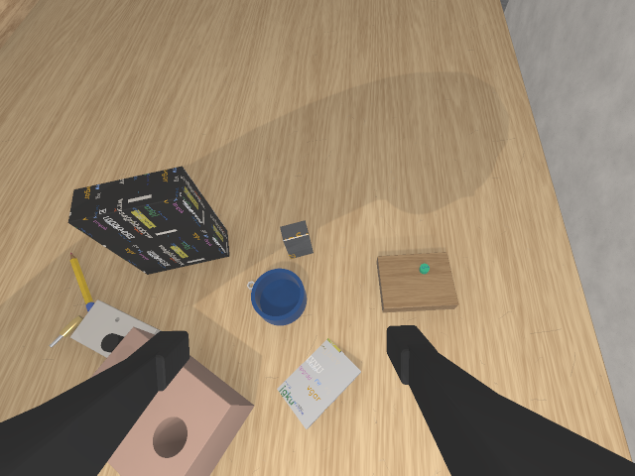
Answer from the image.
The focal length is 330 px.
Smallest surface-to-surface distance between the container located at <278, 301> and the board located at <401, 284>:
0.09 m
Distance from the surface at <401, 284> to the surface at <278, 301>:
0.15 m
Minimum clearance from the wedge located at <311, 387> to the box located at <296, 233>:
0.11 m
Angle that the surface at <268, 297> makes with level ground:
0 degrees
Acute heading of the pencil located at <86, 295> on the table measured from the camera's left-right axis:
55 degrees
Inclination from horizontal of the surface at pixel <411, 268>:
0 degrees
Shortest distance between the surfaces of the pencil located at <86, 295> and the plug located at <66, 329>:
0.01 m
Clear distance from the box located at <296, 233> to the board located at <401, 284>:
0.08 m
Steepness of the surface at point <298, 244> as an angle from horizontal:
90 degrees
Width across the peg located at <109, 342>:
0.02 m
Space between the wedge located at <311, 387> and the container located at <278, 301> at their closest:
0.04 m
